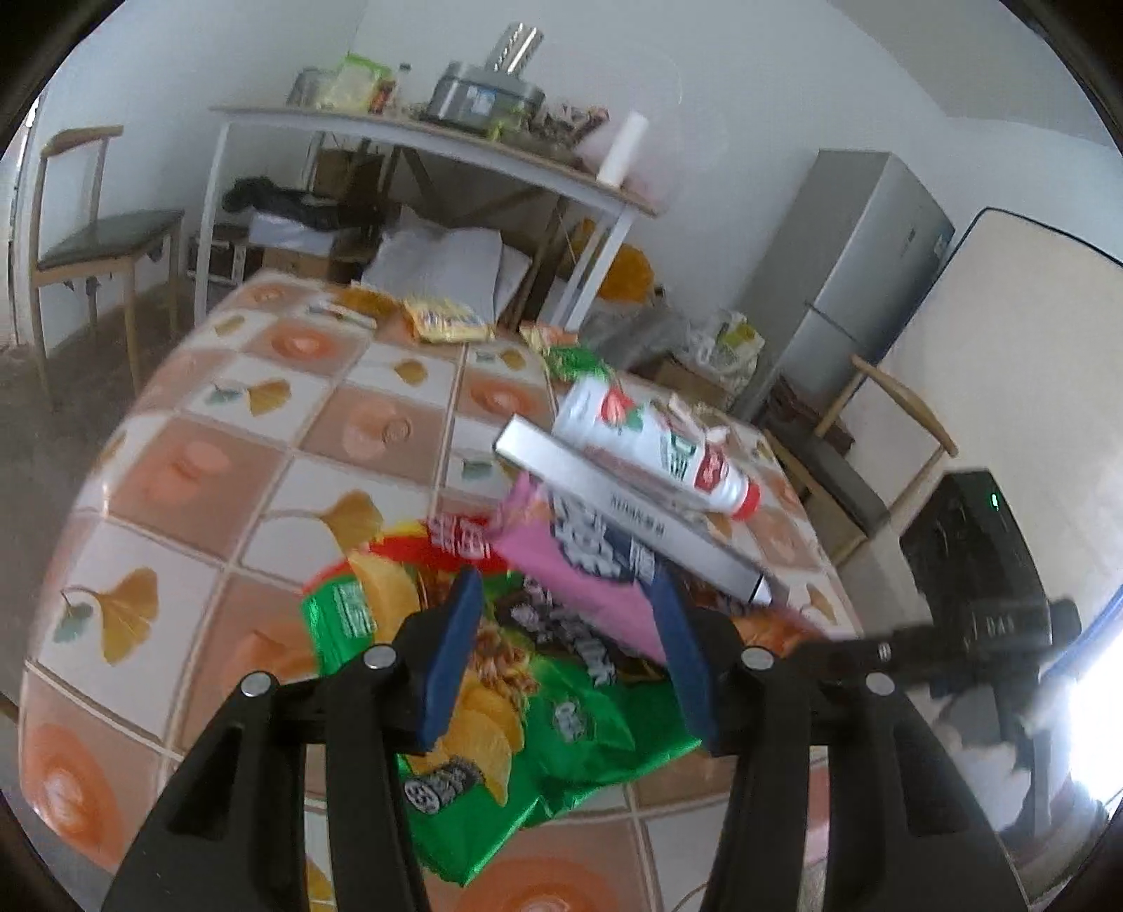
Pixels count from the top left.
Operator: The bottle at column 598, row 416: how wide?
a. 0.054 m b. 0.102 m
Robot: a
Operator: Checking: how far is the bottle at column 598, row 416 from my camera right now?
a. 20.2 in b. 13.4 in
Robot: b
